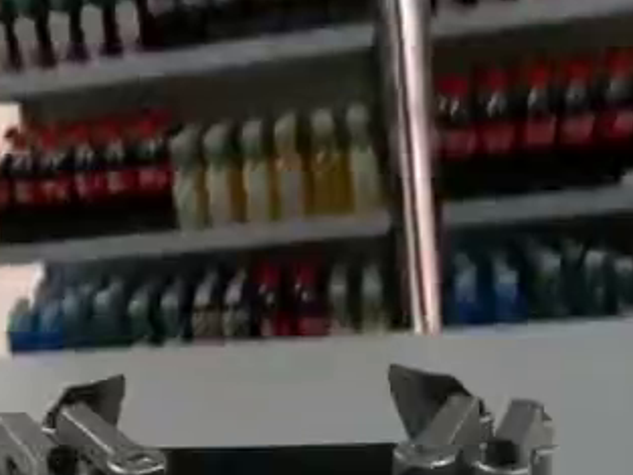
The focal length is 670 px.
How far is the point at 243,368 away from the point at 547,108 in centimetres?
92.0

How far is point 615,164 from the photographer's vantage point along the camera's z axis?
130.7 cm

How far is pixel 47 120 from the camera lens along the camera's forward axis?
1.665 metres

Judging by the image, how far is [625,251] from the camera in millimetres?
1341

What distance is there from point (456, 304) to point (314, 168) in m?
0.372

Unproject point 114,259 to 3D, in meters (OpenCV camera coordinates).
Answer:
(-0.501, 0.054, 1.611)

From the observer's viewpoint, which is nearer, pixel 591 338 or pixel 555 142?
pixel 591 338

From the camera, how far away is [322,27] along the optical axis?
4.273 ft

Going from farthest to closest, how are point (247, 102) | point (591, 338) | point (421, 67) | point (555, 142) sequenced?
1. point (247, 102)
2. point (555, 142)
3. point (421, 67)
4. point (591, 338)

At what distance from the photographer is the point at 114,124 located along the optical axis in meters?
1.360

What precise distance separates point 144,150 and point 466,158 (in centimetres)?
62.5

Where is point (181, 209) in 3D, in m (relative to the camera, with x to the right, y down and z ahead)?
(-0.277, -0.057, 1.339)

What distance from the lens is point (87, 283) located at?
1525mm

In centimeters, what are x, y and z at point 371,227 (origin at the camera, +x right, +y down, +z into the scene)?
(10.1, -2.0, 132.4)

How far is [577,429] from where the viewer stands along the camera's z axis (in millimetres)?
426

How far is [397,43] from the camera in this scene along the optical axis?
111.7 cm

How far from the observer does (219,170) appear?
4.287 ft

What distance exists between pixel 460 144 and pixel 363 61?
0.443 m

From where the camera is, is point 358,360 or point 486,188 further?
point 486,188

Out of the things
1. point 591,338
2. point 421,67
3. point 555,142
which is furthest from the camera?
point 555,142

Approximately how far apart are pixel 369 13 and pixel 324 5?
0.311 feet

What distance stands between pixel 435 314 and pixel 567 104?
0.443 meters
